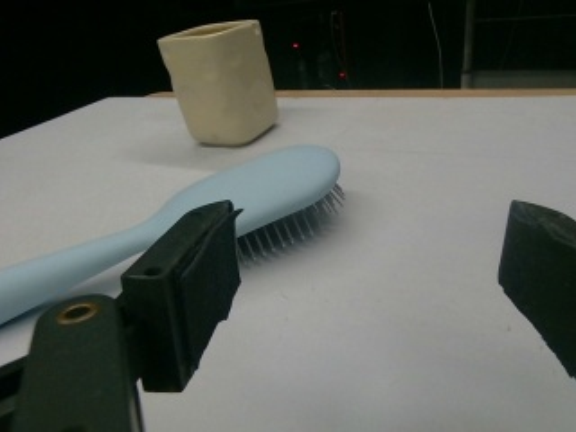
Q: Flicking between left and right images of a stereo camera here, which would appear to jump less: the pale blue plastic hairbrush or the cup?
(a) the pale blue plastic hairbrush
(b) the cup
A: b
Q: If both were identical tools, which would look smaller to this wrist camera, the cup or the pale blue plastic hairbrush?
(a) the cup
(b) the pale blue plastic hairbrush
A: a
